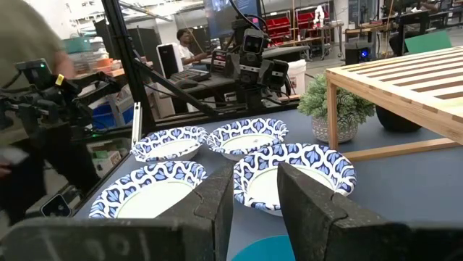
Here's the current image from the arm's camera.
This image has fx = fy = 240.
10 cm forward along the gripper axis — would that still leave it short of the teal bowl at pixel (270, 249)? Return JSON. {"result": false}
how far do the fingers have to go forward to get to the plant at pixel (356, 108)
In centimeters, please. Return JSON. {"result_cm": 33.1}
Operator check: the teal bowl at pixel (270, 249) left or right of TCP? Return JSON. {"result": "right"}
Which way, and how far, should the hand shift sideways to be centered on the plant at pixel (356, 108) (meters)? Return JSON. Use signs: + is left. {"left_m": -0.224}
